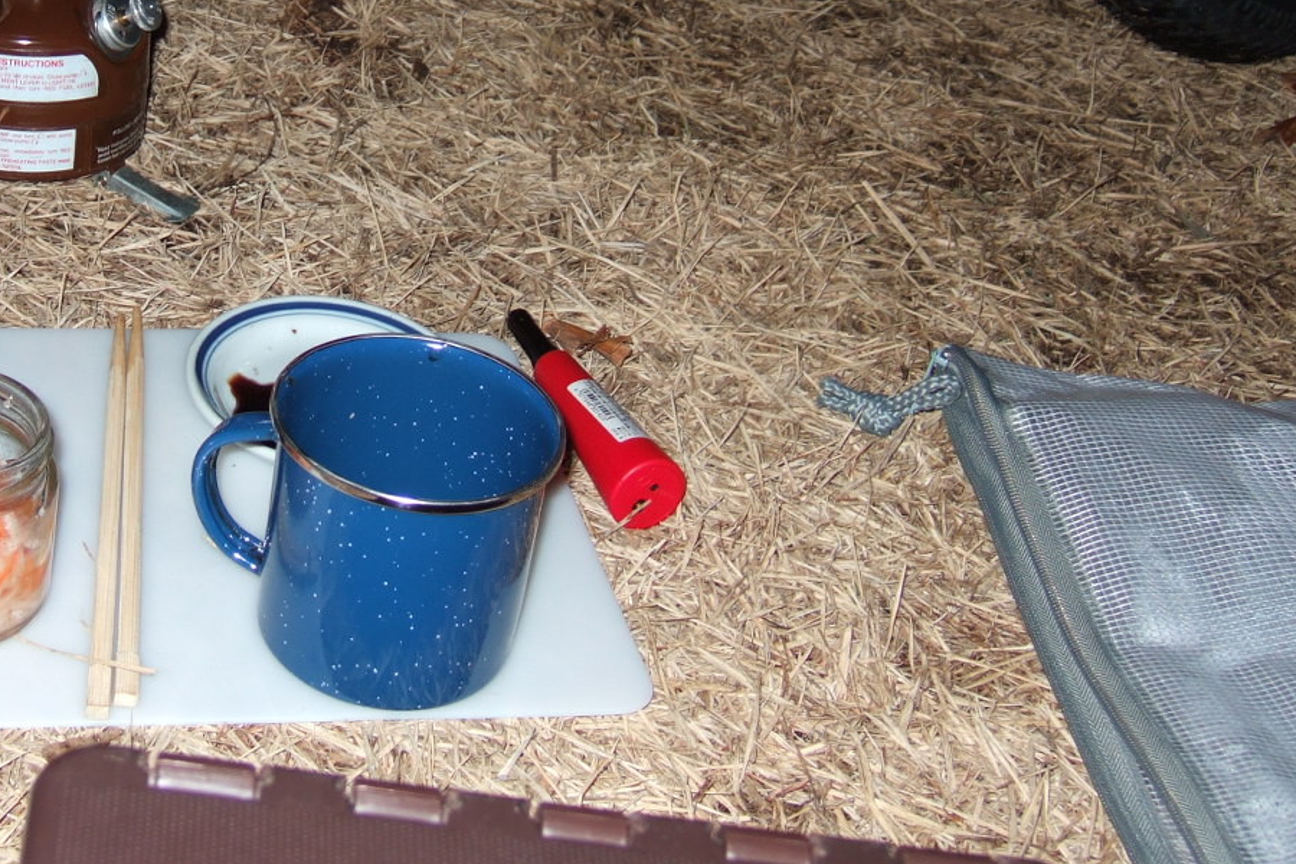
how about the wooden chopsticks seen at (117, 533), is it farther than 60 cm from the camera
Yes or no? yes
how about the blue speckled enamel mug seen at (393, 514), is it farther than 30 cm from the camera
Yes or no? yes
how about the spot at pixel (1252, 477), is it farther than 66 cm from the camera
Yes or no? yes
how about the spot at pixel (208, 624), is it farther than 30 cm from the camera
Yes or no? yes
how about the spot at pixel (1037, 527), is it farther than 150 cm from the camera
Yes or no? no
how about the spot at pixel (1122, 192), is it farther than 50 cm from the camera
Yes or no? yes
